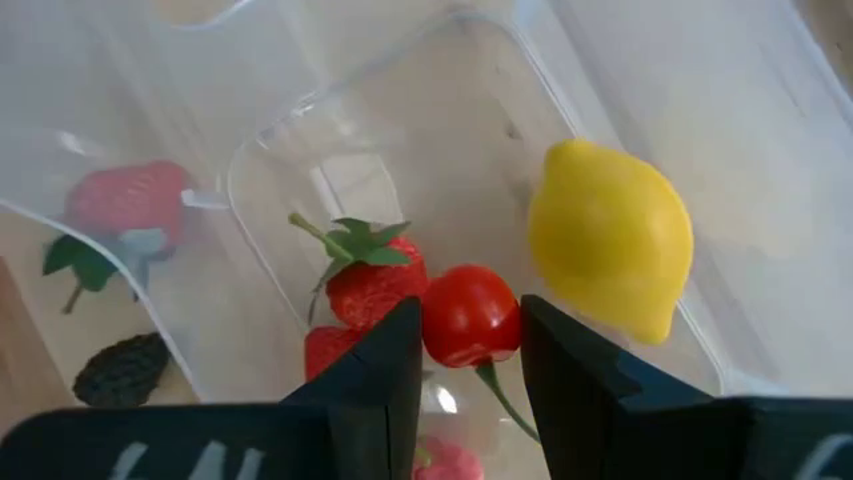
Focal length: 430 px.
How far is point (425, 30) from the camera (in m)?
0.153
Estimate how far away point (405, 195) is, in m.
0.153
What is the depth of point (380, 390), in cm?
6.2
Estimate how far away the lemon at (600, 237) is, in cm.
11.4
